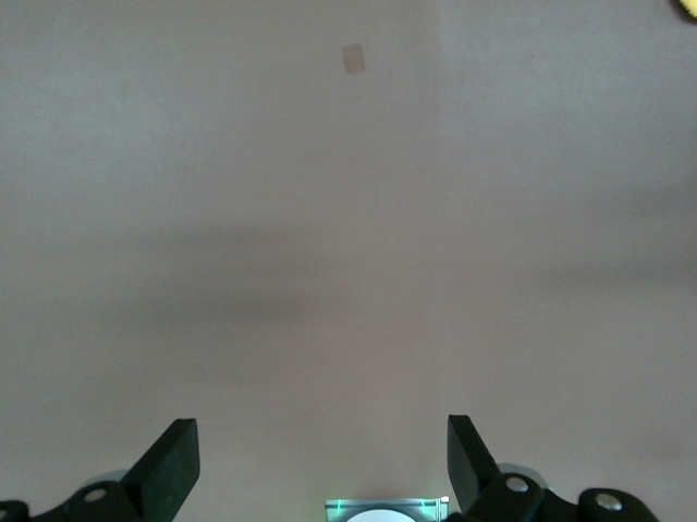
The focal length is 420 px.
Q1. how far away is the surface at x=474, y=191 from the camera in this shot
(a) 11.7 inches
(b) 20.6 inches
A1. b

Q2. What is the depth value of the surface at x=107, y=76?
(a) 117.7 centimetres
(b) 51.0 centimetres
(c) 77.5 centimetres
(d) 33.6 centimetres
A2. b

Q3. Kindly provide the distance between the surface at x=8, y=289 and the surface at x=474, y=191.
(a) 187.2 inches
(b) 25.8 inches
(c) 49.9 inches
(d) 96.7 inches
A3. b

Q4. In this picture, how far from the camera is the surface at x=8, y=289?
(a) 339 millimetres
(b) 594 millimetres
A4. b

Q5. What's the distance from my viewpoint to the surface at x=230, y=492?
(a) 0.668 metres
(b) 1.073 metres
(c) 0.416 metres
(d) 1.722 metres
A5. a

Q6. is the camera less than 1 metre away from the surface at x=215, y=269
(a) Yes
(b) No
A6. a

